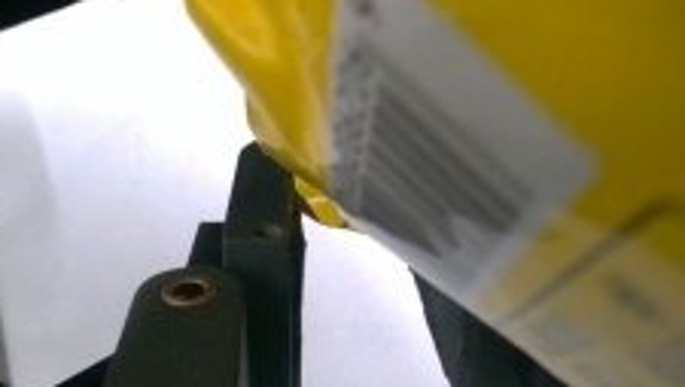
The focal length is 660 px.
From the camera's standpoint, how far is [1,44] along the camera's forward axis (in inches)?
13.58

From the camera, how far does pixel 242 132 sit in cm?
29.2

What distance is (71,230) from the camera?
10.50 inches

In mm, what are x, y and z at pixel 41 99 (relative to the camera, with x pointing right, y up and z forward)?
(-150, 47, 317)

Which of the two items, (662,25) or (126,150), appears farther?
(126,150)

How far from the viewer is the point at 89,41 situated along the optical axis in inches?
13.40

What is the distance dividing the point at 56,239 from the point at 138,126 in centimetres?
6.5

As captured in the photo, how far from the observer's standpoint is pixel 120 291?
24.8 centimetres

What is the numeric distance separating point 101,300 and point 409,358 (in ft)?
0.38

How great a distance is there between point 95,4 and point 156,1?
36mm

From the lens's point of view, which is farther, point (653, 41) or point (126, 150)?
point (126, 150)

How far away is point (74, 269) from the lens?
0.26 meters

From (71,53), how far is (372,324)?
220 millimetres

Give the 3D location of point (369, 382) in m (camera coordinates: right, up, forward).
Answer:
(0.008, -0.060, 0.217)

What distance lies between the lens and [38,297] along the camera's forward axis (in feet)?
0.81

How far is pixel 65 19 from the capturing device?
354mm

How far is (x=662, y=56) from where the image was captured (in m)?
0.04

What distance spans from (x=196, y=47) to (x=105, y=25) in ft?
0.20

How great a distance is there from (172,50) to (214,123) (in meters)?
0.06

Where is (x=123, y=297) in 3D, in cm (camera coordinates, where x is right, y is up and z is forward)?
(-8.2, -3.9, 24.6)
